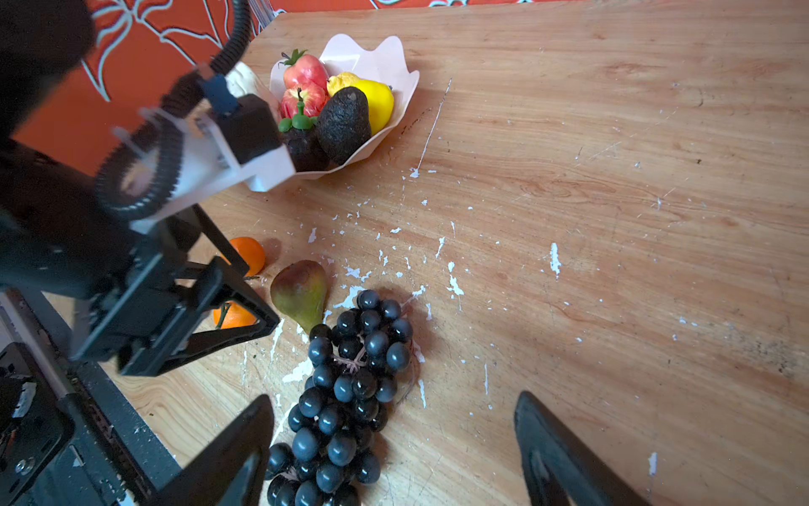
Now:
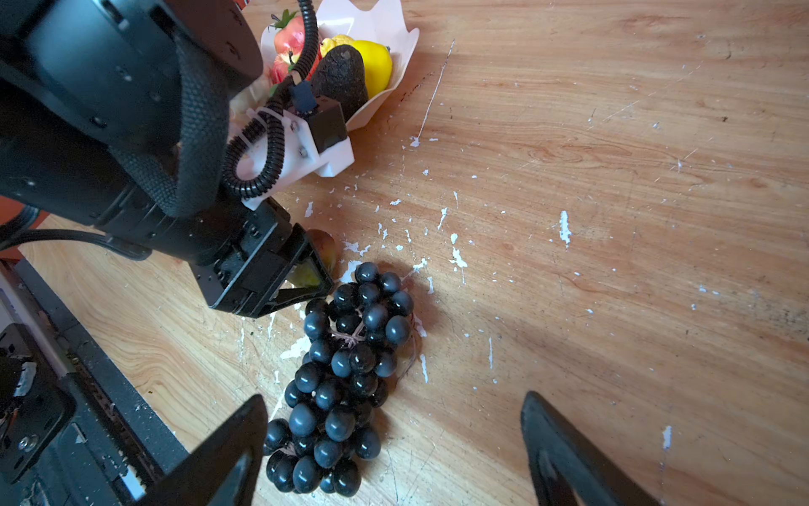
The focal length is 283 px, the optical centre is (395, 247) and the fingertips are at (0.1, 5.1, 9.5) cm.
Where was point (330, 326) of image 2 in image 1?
[332, 351]
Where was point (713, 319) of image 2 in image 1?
[692, 349]
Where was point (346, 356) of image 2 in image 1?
[348, 381]
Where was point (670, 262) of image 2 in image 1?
[652, 294]
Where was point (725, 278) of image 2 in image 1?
[702, 310]
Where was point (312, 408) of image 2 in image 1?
[315, 432]
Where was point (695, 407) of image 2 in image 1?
[677, 434]
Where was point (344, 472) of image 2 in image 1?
[344, 498]
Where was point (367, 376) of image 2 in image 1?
[368, 401]
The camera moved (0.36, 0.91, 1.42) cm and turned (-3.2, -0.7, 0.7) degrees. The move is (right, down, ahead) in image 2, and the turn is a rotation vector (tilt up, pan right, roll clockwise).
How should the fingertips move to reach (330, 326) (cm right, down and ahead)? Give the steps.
In image 1: (332, 351)
Lens distortion: small
With the camera's turn undone = (332, 351) rotated by (3.2, 0.7, -0.7) degrees = (338, 334)
Shift in x = 338 − 330 = 8 px, too small to triangulate
Depth ≈ 21.2 cm
Right of the camera ≈ -4.9 cm
Down from the camera ≈ 5.5 cm
Offset = (right, down, depth) − fingertips = (-4.9, 5.5, 21.2) − (0.1, 5.1, 9.5) = (-5.0, 0.4, 11.7) cm
Between the fingers? no
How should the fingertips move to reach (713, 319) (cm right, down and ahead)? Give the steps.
In image 1: (692, 349)
Lens distortion: small
With the camera's turn undone = (692, 349) rotated by (3.2, 0.7, -0.7) degrees = (695, 329)
Shift in x = 695 − 713 = -18 px
Pixels from centre = 695 − 395 = 300 px
Depth = (focal length × move right − pixels from centre × move ahead) ÷ shift = (283 × 0.36 − 300 × 1.42) ÷ (-18) = (101.88 − 426) ÷ (-18) = -324.12 ÷ (-18) = 18.0 cm
Right of the camera ≈ 20.2 cm
Down from the camera ≈ 4.3 cm
Offset = (right, down, depth) − fingertips = (20.2, 4.3, 18.0) − (0.1, 5.1, 9.5) = (20.1, -0.8, 8.5) cm
Between the fingers? no
